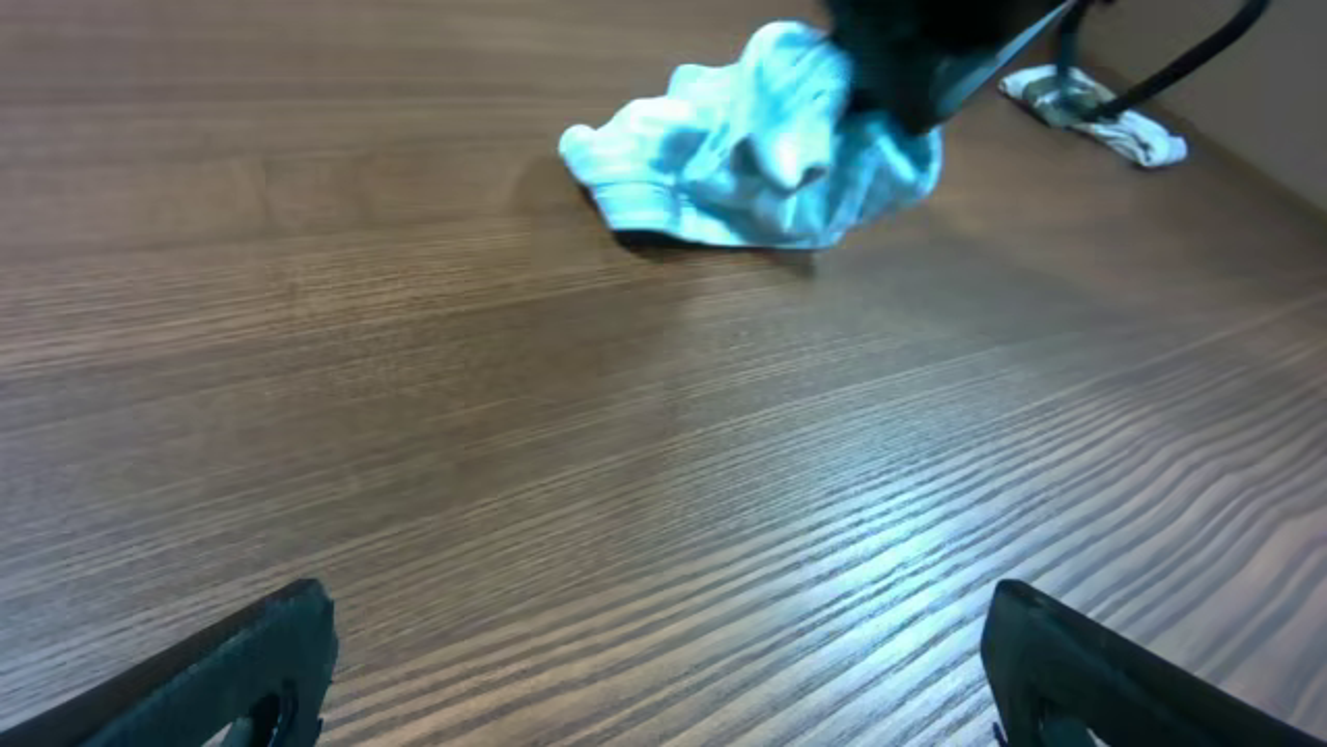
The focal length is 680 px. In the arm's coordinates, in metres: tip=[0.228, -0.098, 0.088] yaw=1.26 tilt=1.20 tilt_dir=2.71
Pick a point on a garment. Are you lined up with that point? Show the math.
Garment: pixel (735, 162)
Spot straight below the gripper: below the image
Gap right in the image ≈ 0.048 m
Gap up in the image ≈ 0.227 m
Image right, in the arm's axes = (cos(yaw), sin(yaw)) = (cos(1.26), sin(1.26)) = (0.306, 0.952)
Image up, in the arm's axes = (-sin(yaw), cos(yaw)) = (-0.952, 0.306)
Move = gap right × image right + gap up × image up = 0.048 × (0.306, 0.952) + 0.227 × (-0.952, 0.306) = (-0.201, 0.115) m
Goal = tip + move = (0.228, -0.098) + (-0.201, 0.115) = (0.027, 0.017) m
Length of the move = √((-0.201)² + 0.115²) = 0.232 m
Lined up (within 0.02 m)? 0.232 ≥ 0.02, so no
